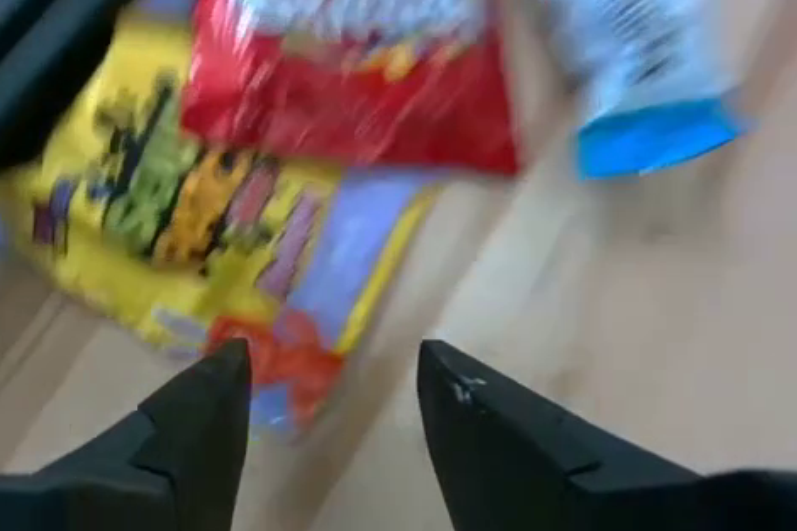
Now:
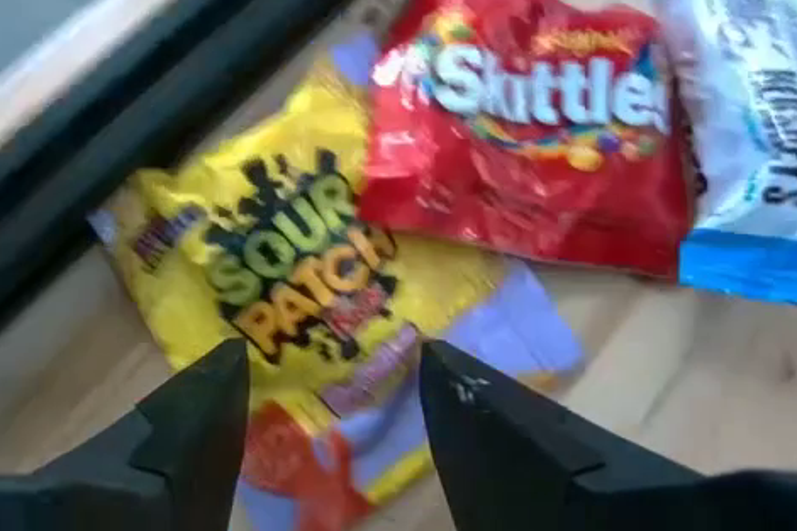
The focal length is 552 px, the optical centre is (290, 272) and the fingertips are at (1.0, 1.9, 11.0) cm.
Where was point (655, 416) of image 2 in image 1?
[544, 287]
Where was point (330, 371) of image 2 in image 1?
[253, 262]
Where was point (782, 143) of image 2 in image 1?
[626, 28]
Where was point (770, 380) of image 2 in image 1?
[643, 240]
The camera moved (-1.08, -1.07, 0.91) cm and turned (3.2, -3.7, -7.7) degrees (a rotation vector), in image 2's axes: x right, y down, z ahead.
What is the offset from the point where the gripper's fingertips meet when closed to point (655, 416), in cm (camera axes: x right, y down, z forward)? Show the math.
In image 1: (544, 287)
Lens distortion: small
With the camera's turn undone = (544, 287) rotated by (-3.2, 3.7, 7.7) degrees = (583, 357)
Parallax in x = 583 - 655 = -72 px
Pixels from centre = 583 - 290 = 293 px
Depth = (focal length · move right - pixels from centre · move ahead) / parallax = (552 · (-1.08) - 293 · 0.91) / (-72) = (-596.16 - 266.63) / (-72) = -862.79 / (-72) = 12.0 cm
Right of the camera ≈ 8.1 cm
Down from the camera ≈ 3.2 cm
From the fingertips = (right, down, depth) - fingertips = (8.1, 3.2, 12.0) - (1.0, 1.9, 11.0) = (7.1, 1.3, 1.0) cm
Between the fingers? no
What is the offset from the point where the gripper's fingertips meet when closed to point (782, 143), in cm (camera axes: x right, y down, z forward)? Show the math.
In image 1: (626, 28)
Lens distortion: small
With the camera's turn undone = (626, 28) rotated by (-3.2, 3.7, 7.7) degrees = (698, 104)
Parallax in x = 698 - 782 = -84 px
Pixels from centre = 698 - 290 = 408 px
Depth = (focal length · move right - pixels from centre · move ahead) / parallax = (552 · (-1.08) - 408 · 0.91) / (-84) = (-596.16 - 371.28) / (-84) = -967.44 / (-84) = 11.5 cm
Right of the camera ≈ 10.4 cm
Down from the camera ≈ -2.7 cm
From the fingertips = (right, down, depth) - fingertips = (10.4, -2.7, 11.5) - (1.0, 1.9, 11.0) = (9.4, -4.6, 0.5) cm
Between the fingers? no
